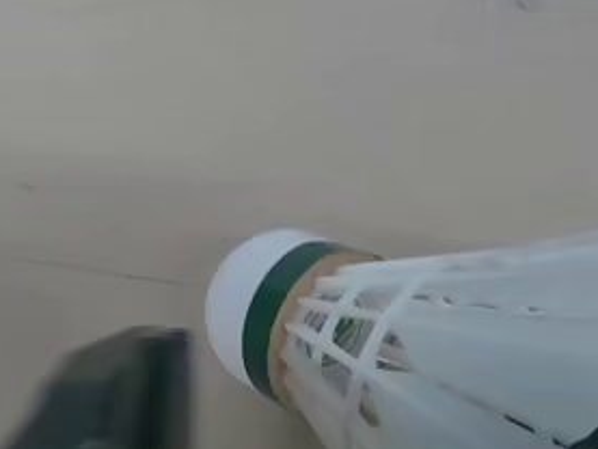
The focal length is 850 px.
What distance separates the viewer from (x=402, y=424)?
89mm

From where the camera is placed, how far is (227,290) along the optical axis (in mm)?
122

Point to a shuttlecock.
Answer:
[510, 357]

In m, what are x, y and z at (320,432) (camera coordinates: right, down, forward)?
(0.003, 0.026, 0.105)

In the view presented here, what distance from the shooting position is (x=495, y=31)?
21.5 centimetres

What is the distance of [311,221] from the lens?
160mm

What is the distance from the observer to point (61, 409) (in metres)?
0.078

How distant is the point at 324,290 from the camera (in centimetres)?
11.5

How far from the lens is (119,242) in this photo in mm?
159

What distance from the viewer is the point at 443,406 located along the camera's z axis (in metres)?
0.088

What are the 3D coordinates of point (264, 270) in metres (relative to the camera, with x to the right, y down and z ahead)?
(-0.005, 0.007, 0.121)
